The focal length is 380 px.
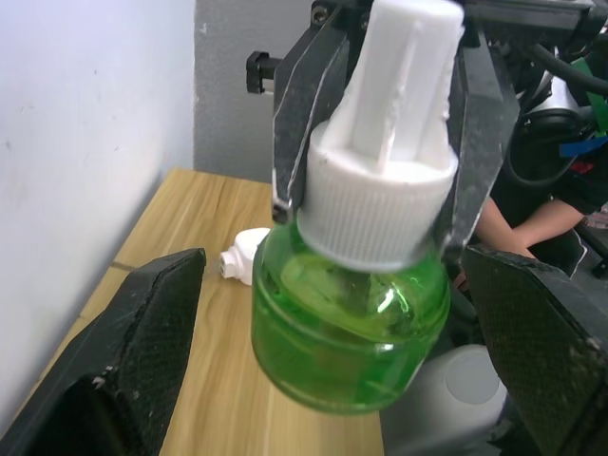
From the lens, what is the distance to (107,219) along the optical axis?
0.427m

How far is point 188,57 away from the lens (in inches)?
25.46

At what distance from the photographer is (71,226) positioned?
1.153ft

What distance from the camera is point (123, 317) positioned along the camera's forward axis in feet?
0.215

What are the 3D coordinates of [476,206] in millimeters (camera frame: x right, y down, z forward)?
(35, -4, 75)

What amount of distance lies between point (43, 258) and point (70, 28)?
0.630 feet

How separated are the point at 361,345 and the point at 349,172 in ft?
0.138

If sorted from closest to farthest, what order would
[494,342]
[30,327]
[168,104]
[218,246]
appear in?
[494,342] → [30,327] → [218,246] → [168,104]

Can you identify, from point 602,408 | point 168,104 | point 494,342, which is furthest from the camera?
point 168,104

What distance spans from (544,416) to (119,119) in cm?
45.4

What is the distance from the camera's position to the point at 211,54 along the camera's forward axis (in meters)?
0.674

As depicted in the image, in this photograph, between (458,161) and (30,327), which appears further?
(30,327)

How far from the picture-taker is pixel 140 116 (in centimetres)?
47.6

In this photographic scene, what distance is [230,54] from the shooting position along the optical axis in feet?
2.221

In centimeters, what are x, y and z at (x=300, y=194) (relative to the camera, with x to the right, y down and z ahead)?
(0.0, -0.6, 7.4)

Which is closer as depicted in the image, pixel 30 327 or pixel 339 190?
pixel 339 190

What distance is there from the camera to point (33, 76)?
0.271 meters

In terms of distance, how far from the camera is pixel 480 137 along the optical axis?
7.4 centimetres

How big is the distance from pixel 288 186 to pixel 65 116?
0.324m

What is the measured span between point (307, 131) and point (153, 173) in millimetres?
535

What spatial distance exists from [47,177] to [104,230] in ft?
0.417

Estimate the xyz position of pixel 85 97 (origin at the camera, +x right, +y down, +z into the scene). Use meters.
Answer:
(-0.197, -0.118, 0.343)

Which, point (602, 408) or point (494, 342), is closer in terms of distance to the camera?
point (602, 408)
